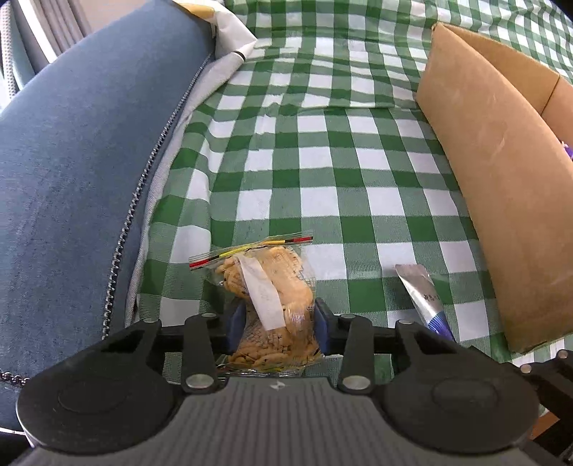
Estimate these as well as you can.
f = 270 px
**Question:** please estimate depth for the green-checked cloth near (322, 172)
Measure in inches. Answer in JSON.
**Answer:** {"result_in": 10.0}

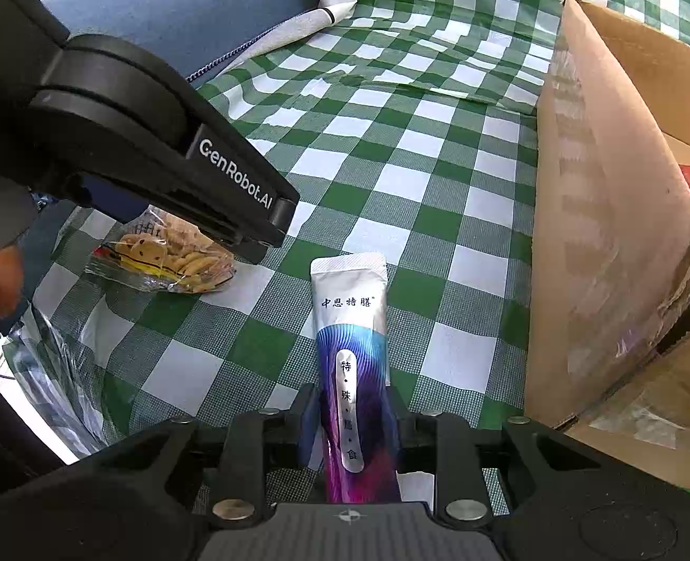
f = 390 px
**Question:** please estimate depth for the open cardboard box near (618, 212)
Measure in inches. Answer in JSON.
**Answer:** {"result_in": 4.2}

